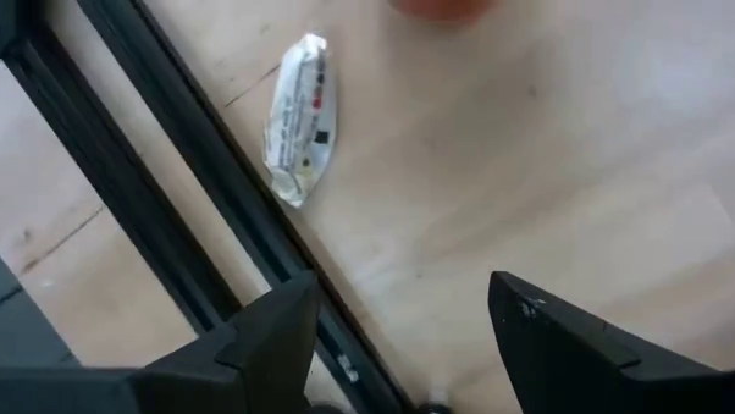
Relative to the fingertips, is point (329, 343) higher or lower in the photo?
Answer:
lower
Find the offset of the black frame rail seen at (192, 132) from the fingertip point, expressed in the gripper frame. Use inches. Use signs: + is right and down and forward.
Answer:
-3.9, -1.2, 4.0
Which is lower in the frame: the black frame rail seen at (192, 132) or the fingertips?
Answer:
the fingertips
